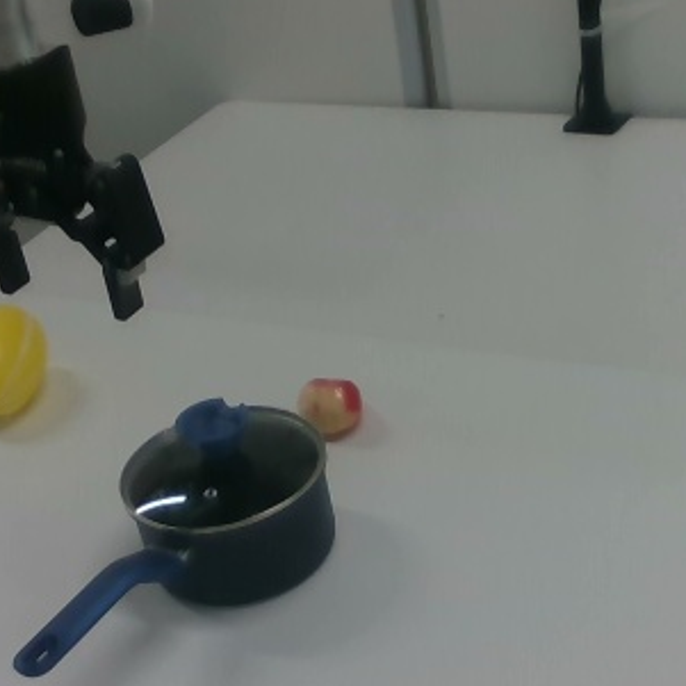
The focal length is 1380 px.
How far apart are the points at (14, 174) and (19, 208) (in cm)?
2.4
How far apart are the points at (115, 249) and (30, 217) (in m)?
0.059
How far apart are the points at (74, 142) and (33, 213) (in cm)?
6.0
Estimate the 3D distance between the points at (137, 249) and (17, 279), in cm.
12.7
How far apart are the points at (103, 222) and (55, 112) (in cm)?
7.3
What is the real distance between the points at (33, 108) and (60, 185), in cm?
5.3
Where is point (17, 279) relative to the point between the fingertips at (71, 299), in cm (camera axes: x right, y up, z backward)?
-3.9, 1.4, -1.5
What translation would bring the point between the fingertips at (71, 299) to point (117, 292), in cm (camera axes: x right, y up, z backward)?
3.7, 0.1, 4.0
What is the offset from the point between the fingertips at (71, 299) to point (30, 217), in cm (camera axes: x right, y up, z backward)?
-1.5, 4.6, 4.3
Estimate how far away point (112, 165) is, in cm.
78.6
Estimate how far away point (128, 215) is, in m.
0.794
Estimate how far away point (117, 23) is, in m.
0.756
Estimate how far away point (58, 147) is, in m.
0.783
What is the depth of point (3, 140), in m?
0.769
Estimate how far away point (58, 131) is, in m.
0.780
